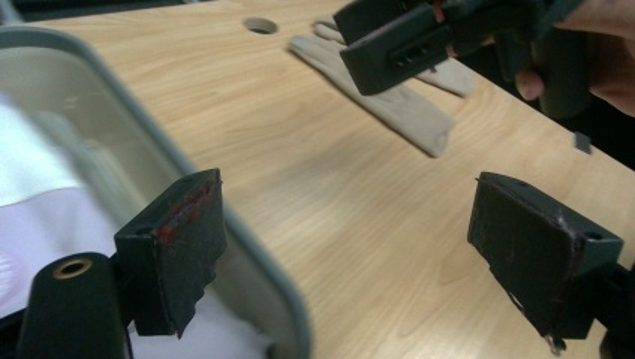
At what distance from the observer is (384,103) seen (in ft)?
1.26

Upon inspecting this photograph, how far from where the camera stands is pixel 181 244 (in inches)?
2.57

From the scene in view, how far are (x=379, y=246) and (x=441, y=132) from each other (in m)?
0.18

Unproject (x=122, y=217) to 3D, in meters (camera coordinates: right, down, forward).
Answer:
(-0.137, 0.027, 0.226)

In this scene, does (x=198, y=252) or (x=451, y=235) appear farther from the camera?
(x=451, y=235)

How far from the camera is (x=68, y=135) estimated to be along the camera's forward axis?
0.805 feet

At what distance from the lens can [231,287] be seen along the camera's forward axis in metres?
0.18

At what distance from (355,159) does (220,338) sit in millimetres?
204

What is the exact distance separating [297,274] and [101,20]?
1.268ft

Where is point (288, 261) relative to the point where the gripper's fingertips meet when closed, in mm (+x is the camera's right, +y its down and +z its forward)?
(-31, 52, 125)

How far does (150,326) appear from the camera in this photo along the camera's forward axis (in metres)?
0.06

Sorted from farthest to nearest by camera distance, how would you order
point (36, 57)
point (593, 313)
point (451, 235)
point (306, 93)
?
1. point (306, 93)
2. point (451, 235)
3. point (36, 57)
4. point (593, 313)

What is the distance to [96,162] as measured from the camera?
252 mm

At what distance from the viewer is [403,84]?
1.382 ft

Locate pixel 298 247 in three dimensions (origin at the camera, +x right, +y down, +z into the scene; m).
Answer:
(-0.014, 0.052, 0.248)

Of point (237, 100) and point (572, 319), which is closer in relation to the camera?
point (572, 319)

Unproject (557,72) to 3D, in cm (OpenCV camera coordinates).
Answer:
(13.1, -5.9, 17.6)

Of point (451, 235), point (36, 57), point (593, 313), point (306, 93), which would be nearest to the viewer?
point (593, 313)

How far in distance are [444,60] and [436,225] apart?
0.636 feet

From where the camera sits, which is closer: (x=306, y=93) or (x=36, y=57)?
(x=36, y=57)

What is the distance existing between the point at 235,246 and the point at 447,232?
20.9cm

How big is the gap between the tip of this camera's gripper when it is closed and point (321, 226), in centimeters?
15.5

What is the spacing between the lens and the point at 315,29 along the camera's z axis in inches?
18.79

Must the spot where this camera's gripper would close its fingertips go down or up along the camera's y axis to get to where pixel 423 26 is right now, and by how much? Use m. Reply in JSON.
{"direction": "up", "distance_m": 0.066}

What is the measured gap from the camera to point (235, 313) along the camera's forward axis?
0.19m

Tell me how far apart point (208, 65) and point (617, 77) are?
1.176 ft

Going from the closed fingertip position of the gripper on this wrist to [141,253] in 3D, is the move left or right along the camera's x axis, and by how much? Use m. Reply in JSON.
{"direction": "left", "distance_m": 0.041}
